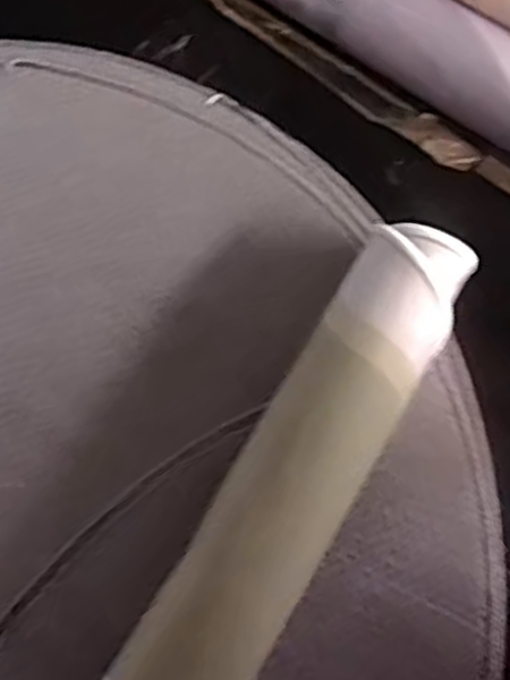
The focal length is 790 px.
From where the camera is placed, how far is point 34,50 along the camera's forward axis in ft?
2.29

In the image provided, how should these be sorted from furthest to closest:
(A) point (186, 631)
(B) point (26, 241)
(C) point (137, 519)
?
(B) point (26, 241) → (C) point (137, 519) → (A) point (186, 631)

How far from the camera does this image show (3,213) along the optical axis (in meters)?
0.65

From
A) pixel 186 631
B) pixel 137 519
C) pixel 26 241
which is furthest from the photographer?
pixel 26 241

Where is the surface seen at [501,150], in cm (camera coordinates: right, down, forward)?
(21.2, -16.3, 65.1)

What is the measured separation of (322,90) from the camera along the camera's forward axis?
0.69 m

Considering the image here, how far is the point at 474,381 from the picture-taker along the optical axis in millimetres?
604

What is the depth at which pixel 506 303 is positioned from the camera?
617mm

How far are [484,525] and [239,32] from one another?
0.47 metres

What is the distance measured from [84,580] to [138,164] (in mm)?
315

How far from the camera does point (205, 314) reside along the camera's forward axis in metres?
0.61

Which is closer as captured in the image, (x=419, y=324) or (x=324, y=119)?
(x=419, y=324)

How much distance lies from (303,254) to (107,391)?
176 millimetres

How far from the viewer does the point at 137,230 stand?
638 millimetres

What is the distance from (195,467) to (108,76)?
34.4 centimetres

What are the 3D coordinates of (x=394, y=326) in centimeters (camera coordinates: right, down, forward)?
(9.1, -0.9, 51.3)

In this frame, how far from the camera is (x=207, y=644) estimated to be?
488 millimetres

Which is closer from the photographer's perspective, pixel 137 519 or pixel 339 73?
pixel 137 519

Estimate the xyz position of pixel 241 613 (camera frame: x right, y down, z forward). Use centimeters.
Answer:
(-0.6, 15.9, 49.4)

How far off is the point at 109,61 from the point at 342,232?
0.865 feet

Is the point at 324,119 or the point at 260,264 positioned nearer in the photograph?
the point at 260,264

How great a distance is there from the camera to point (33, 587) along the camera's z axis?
56.1cm

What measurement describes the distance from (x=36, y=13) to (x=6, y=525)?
0.47 meters
